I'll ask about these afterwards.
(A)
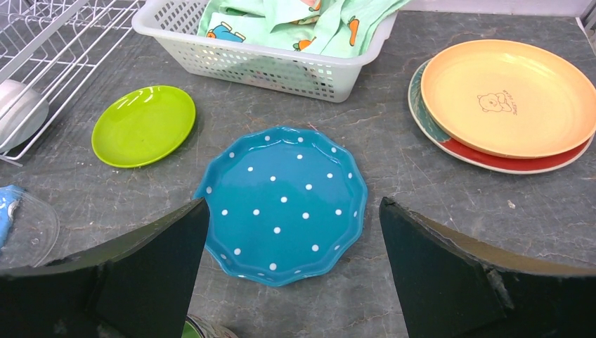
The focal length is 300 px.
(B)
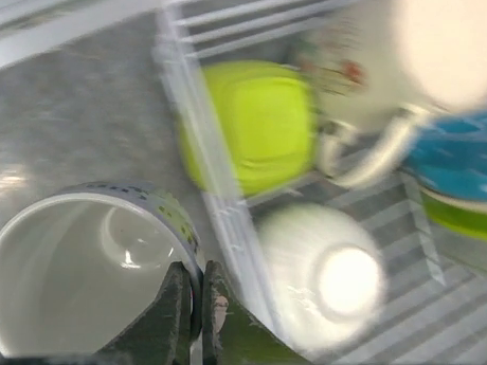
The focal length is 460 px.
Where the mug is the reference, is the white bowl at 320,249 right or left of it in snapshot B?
left

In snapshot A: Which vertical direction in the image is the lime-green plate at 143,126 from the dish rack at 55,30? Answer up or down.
down

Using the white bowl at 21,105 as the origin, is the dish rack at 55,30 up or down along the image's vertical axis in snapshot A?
up

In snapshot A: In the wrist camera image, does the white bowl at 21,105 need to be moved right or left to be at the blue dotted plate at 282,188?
right

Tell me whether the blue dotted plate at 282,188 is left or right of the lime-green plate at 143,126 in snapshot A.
right

